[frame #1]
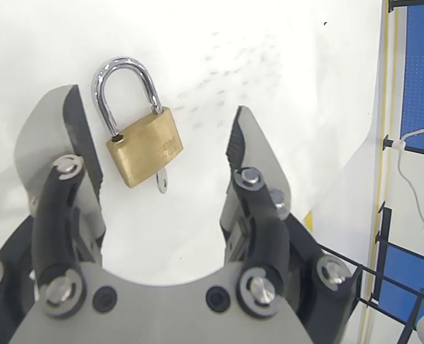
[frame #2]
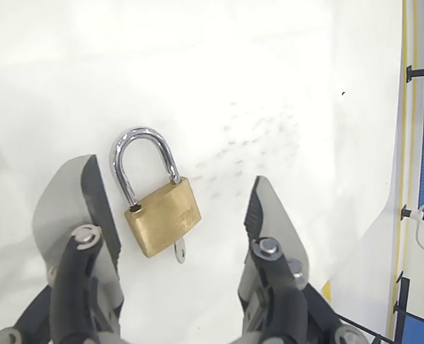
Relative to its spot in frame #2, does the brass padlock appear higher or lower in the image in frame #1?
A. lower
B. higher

B

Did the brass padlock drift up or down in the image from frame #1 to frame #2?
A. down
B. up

A

